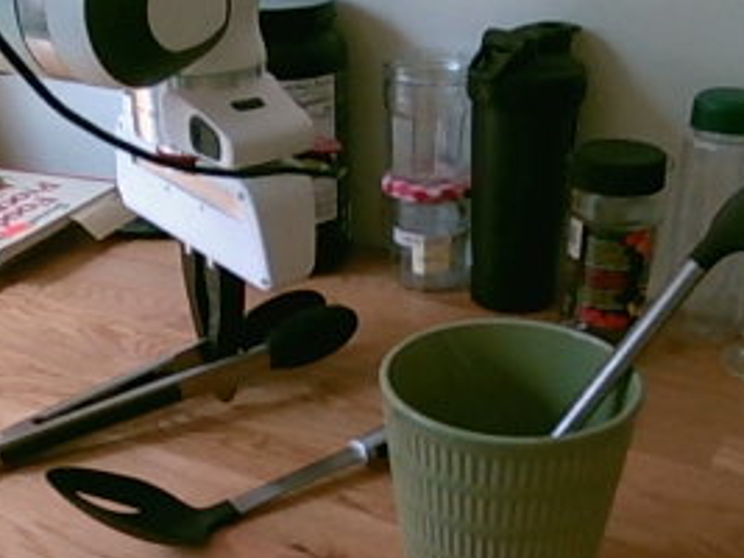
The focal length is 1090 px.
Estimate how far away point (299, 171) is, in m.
0.67
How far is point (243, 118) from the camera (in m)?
0.65
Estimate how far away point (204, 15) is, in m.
0.59
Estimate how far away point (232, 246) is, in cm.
69.7
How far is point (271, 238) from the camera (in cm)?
66.5
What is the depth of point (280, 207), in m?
0.66
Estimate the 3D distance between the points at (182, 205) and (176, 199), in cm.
0.7
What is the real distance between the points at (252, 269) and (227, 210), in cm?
4.2
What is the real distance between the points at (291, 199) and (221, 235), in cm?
6.3
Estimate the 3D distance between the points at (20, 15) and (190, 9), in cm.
8.8
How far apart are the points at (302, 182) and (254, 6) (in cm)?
10.9
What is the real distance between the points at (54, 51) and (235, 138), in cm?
11.2
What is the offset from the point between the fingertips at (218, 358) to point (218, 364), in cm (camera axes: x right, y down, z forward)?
0.2, 0.5, -1.4
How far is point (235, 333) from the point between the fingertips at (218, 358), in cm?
3.2
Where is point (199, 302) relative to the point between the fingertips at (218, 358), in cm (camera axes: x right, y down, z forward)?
-1.0, -3.8, -2.8
